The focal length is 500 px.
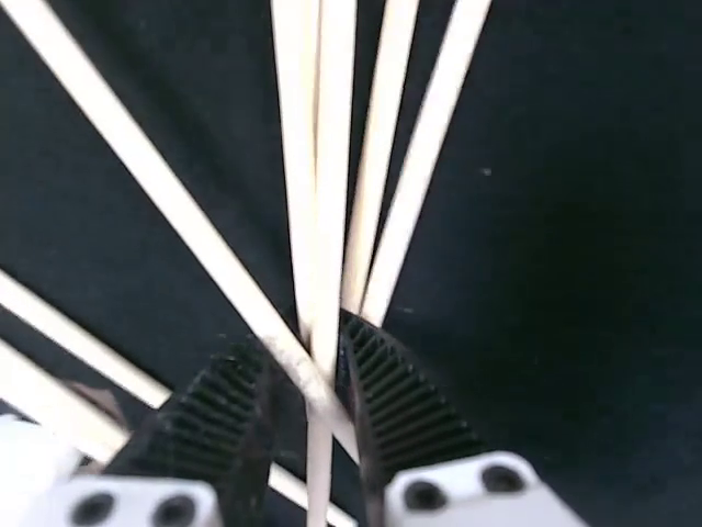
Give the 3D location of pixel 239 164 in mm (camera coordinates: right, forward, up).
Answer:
(-22, 107, 20)

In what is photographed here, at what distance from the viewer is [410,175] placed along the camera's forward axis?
4.16 inches

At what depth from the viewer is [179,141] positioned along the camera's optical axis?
10.4 centimetres

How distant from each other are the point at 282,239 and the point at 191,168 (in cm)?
2.5

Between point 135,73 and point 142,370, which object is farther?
point 142,370

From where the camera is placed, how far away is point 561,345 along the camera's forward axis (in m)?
0.128

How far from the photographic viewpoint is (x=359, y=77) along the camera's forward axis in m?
0.099

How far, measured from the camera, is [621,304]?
123 millimetres

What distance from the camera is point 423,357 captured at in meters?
0.129

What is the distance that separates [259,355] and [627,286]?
0.089 meters

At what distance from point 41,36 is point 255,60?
0.119ft

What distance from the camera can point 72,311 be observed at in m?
0.122

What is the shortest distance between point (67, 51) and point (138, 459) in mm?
68

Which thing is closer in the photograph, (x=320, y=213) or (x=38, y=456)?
(x=320, y=213)

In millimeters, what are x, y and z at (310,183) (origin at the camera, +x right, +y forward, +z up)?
(-7, 101, 15)

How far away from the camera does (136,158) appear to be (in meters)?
0.089

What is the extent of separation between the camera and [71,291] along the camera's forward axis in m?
0.119

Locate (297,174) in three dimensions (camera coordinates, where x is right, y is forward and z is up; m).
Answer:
(-0.009, 0.100, 0.016)

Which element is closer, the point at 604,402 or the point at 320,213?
the point at 320,213

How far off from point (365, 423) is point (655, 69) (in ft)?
0.296
